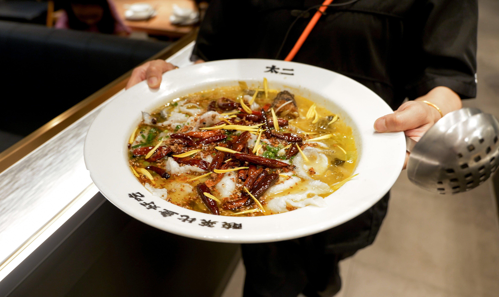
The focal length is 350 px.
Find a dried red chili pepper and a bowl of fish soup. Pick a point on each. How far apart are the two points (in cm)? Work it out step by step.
Dried red chili pepper: pixel (260, 160), depth ≈ 46.8 cm
Bowl of fish soup: pixel (227, 181), depth ≈ 44.9 cm
Difference across the image ≈ 5.1 cm
Depth difference = 46.8 - 44.9 = 1.9 cm
Distance = sqrt(difference across the image^2 + depth difference^2) = sqrt(5.1^2 + 1.9^2) = 5.4 cm
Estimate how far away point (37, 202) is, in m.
0.48
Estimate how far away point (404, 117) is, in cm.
43.8
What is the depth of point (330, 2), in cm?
59.4
